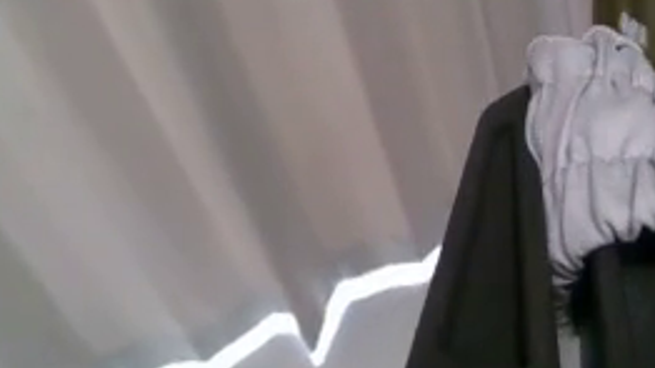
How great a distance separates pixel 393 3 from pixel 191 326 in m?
0.642

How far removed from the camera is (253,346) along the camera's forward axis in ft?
4.873

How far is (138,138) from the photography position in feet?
4.008

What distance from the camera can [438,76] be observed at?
51.05 inches

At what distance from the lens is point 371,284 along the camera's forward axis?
4.921ft

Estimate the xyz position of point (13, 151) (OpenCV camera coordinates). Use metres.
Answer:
(-0.414, -0.047, 1.180)

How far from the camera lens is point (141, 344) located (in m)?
1.426

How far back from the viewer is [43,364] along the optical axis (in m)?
1.355

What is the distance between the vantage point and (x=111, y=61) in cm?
114.9

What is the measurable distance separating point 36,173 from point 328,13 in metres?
0.461

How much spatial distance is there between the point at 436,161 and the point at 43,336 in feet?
2.199

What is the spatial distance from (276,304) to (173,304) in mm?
170

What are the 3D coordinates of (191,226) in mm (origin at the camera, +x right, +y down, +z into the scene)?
(-205, 64, 1326)

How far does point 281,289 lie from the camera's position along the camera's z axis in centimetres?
143.7

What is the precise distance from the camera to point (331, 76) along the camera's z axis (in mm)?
1247

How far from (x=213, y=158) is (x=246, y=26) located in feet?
0.701

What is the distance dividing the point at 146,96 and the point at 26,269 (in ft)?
1.050

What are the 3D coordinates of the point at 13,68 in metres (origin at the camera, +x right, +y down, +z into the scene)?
(-0.395, -0.150, 1.116)
